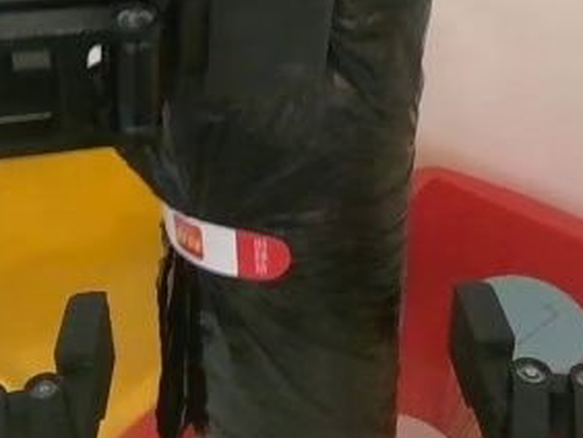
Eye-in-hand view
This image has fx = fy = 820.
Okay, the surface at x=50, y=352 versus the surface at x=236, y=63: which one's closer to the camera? The surface at x=236, y=63.
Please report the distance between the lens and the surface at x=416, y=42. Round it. 14 centimetres.
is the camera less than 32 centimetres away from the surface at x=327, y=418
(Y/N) Y.
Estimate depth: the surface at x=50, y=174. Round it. 44 centimetres.
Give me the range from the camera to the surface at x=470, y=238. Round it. 44 centimetres.
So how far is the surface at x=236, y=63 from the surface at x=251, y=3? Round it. 1 centimetre.
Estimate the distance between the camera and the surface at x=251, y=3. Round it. 14 centimetres.
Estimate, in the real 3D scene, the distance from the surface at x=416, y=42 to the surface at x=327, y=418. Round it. 8 centimetres.
